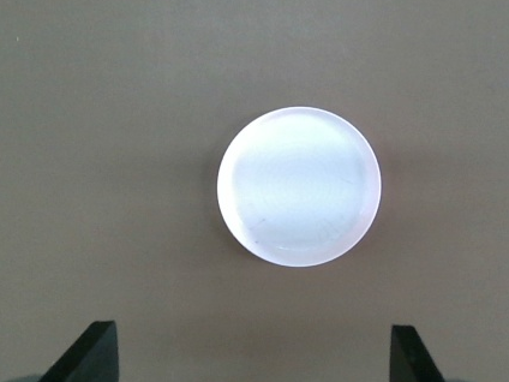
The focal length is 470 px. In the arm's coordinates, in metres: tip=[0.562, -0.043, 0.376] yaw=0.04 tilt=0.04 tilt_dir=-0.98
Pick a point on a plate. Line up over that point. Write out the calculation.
Plate: at (300, 179)
Going straight down, the gripper lands at: (269, 171)
Offset right in the image ≈ 0.036 m
Offset up in the image ≈ -0.010 m
Image right, in the arm's axes = (cos(yaw), sin(yaw)) = (cos(0.04), sin(0.04)) = (0.999, 0.040)
Image up, in the arm's axes = (-sin(yaw), cos(yaw)) = (-0.040, 0.999)
Move = offset right × image right + offset up × image up = 0.036 × (0.999, 0.040) + (-0.010) × (-0.040, 0.999) = (0.036, -0.009) m
Goal = tip + move = (0.562, -0.043) + (0.036, -0.009) = (0.598, -0.052) m
Length of the move = √(0.036² + (-0.009)²) = 0.037 m
Already lined up (within 0.02 m)? 0.037 ≥ 0.02, so no
